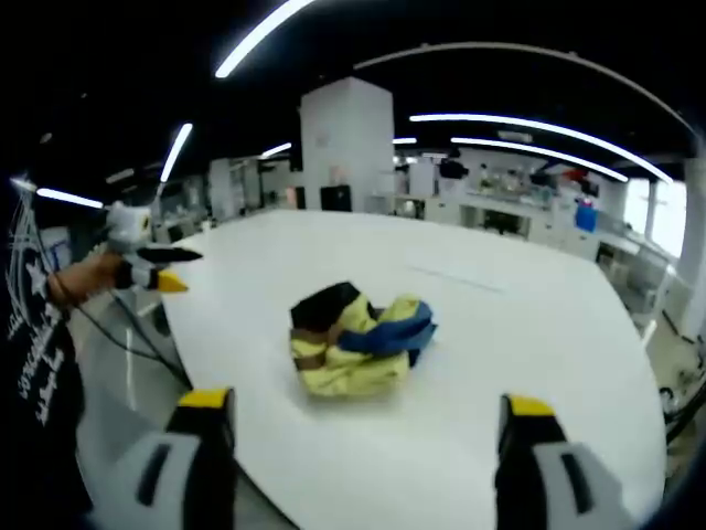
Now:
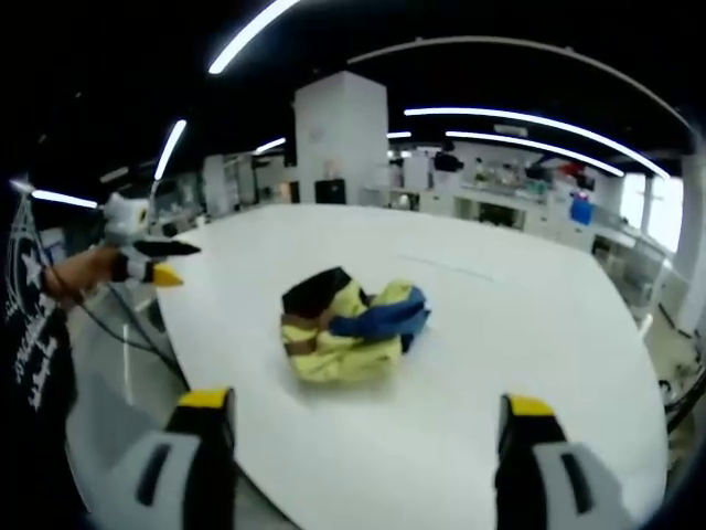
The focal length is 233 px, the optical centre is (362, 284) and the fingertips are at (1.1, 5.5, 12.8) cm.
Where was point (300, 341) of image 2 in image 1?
[309, 356]
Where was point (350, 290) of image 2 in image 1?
[358, 305]
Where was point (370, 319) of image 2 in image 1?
[378, 336]
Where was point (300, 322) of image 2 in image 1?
[309, 337]
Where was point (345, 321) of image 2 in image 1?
[354, 337]
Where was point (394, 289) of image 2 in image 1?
[401, 304]
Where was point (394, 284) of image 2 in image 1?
[401, 299]
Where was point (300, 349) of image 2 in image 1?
[309, 364]
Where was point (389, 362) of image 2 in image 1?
[397, 378]
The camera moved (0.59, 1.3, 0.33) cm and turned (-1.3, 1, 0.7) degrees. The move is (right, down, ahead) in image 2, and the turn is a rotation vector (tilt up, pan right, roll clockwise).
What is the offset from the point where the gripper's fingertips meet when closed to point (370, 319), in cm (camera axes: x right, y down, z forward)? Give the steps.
In image 1: (378, 336)
Lens distortion: too large to triangulate
Depth by eye ≈ 26.5 cm
Right of the camera = (x - centre x) × depth / focal length = (370 - 362) × 26.5 / 233 = 0.9 cm
Down from the camera = (y - centre y) × depth / focal length = (319 - 284) × 26.5 / 233 = 4.0 cm
From the fingertips = (right, down, depth) - fingertips = (0.9, 4.0, 26.5) - (1.1, 5.5, 12.8) = (-0.2, -1.5, 13.7) cm
Between the fingers? no
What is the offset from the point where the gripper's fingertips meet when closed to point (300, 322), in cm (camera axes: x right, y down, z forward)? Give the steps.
In image 1: (309, 337)
Lens distortion: small
Corrected for the turn = (309, 337) rotated by (1.3, -1, -0.7) degrees = (306, 332)
Shift in y = 332 - 322 = 10 px
Pixels from centre = 332 - 284 = 48 px
Depth = (focal length × move down - pixels from centre × move ahead) / shift = (233 × 1.3 - 48 × 0.33) / 10 = (302.9 - 15.84) / 10 = 287.06 / 10 = 28.7 cm
Right of the camera ≈ -7.9 cm
Down from the camera ≈ 4.9 cm
From the fingertips = (right, down, depth) - fingertips = (-7.9, 4.9, 28.7) - (1.1, 5.5, 12.8) = (-9.0, -0.6, 15.9) cm
Between the fingers? no
